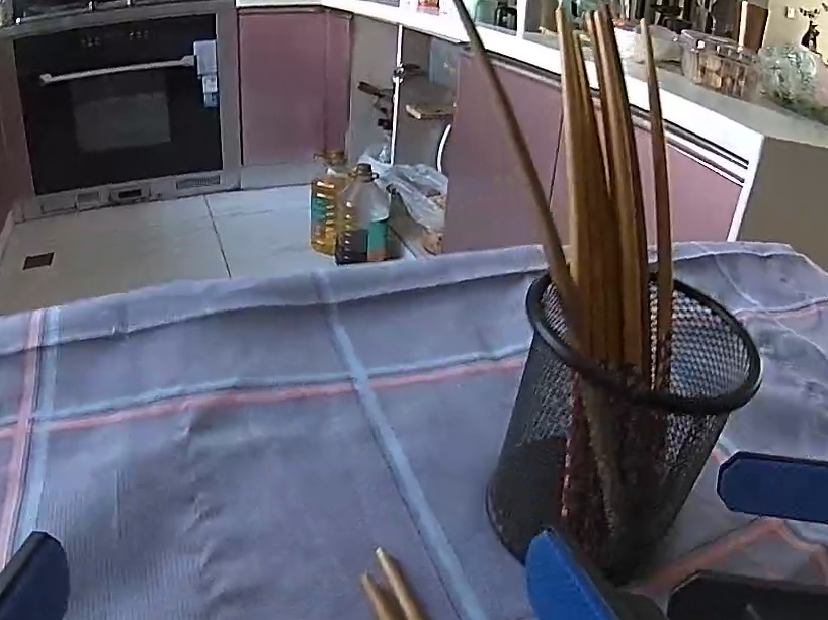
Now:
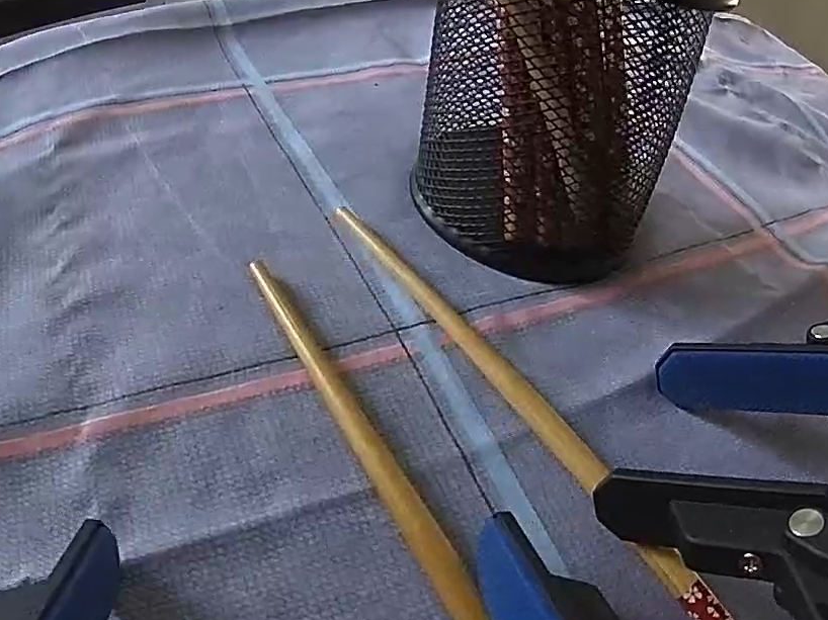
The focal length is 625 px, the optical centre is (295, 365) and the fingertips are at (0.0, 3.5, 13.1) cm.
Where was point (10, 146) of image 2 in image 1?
[147, 417]
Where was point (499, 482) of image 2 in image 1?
out of view
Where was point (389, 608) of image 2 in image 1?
out of view
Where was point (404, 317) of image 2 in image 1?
out of view
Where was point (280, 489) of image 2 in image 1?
out of view
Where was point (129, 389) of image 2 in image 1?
out of view
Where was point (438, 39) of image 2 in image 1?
[524, 402]
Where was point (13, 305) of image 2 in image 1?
[168, 587]
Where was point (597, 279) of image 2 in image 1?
[628, 581]
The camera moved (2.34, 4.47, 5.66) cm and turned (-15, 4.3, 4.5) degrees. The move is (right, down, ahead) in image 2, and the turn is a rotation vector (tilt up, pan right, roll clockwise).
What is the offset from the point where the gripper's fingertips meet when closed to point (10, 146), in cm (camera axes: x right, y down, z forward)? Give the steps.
Same point in image 1: (147, 417)
Lens distortion: too large to triangulate
Depth ≈ 21.9 cm
Right of the camera ≈ -11.3 cm
Down from the camera ≈ -8.7 cm
Offset = (right, down, depth) - fingertips = (-11.3, -8.7, 21.9) - (0.0, 3.5, 13.1) = (-11.3, -12.2, 8.8) cm
Between the fingers? no
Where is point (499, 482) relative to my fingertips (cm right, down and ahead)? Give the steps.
Same point in image 1: out of view, so can't triangulate
Depth ≈ 13.5 cm
Right of the camera ≈ 4.6 cm
Down from the camera ≈ 2.7 cm
Offset = (right, down, depth) - fingertips = (4.6, 2.7, 13.5) - (0.0, 3.5, 13.1) = (4.6, -0.8, 0.4) cm
Between the fingers? maybe
